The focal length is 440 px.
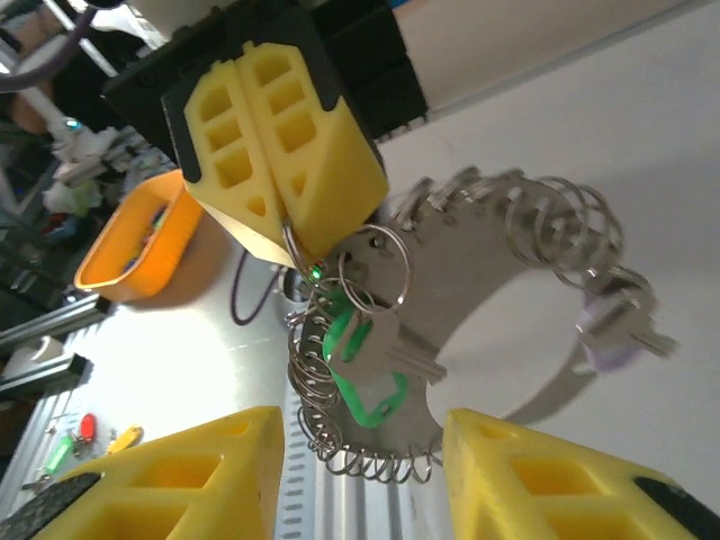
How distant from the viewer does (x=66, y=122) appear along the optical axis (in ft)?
3.793

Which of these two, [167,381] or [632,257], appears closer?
[632,257]

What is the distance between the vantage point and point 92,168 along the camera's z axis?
1177 mm

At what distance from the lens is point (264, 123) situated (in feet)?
0.390

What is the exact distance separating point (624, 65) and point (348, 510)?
1.907 ft

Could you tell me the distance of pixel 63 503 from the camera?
0.189ft

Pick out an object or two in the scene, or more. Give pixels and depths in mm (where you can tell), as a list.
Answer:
- green-headed key [366, 365]
- pale tag [613, 326]
- orange bin [125, 241]: 778 mm
- keyring [377, 264]

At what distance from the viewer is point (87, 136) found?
1190 mm

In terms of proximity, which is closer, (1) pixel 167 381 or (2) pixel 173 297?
(1) pixel 167 381

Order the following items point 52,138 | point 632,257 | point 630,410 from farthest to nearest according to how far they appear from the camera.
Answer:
point 52,138 > point 632,257 > point 630,410

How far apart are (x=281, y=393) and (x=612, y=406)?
0.309 metres

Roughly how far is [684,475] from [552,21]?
612 millimetres

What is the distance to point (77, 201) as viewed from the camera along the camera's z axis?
298.4cm

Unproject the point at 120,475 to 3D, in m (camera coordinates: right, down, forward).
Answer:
(-0.034, 0.030, 0.064)

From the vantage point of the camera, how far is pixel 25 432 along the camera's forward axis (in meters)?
0.647

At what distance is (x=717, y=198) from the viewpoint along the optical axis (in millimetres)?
382

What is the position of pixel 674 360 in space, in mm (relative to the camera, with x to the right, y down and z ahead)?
(234, 67, 324)

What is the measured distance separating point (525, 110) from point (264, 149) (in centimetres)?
53.4
